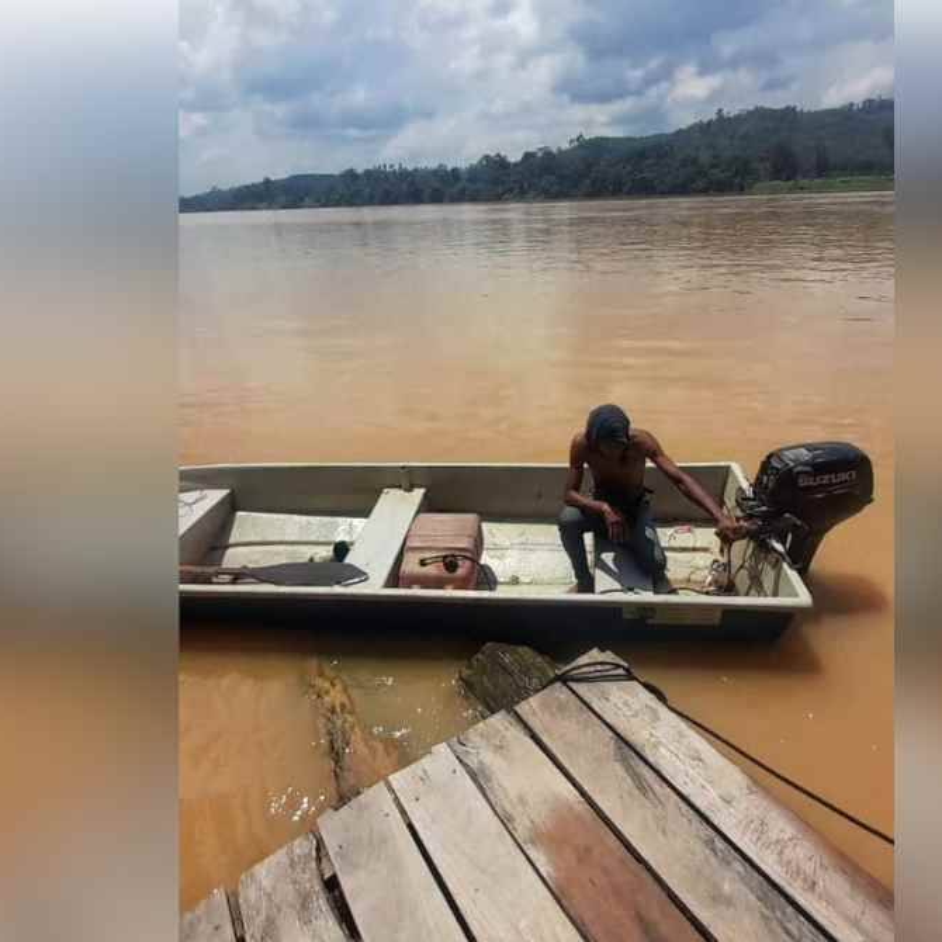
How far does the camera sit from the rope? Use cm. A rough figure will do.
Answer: 355
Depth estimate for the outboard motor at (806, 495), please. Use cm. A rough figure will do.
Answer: 434
